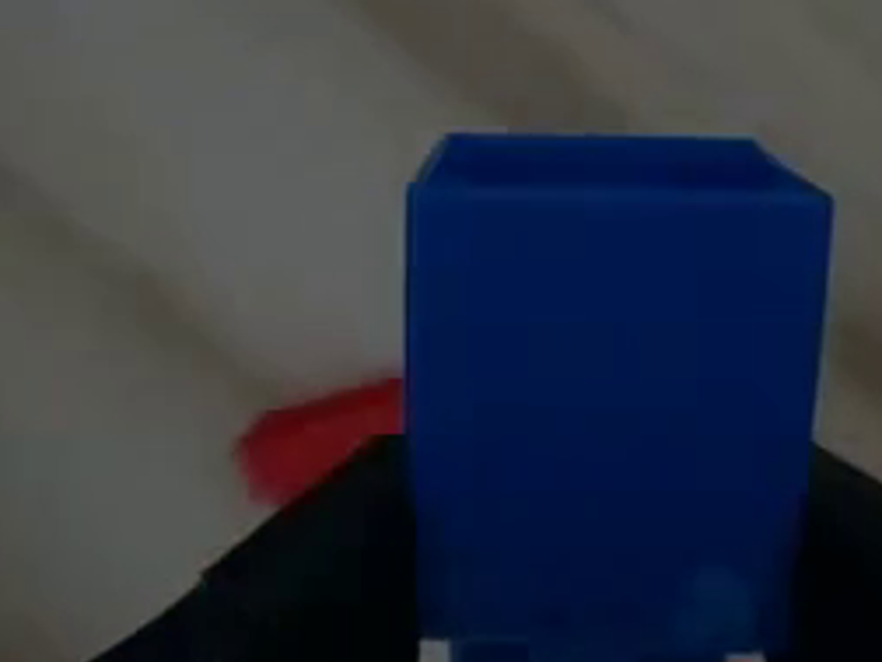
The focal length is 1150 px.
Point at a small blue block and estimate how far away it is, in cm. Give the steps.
Location: (603, 485)
Edges: (410, 466), (805, 473)
Size in the image = √((805 − 410)² + (473 − 466)²) = 395 px
True size ≈ 3.1 cm
Depth = focal length × true size ÷ size in the image = 1150 × 3.1 ÷ 395 = 9.0 cm
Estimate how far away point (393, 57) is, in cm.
36.4
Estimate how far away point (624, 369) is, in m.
0.09
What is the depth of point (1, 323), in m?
0.38
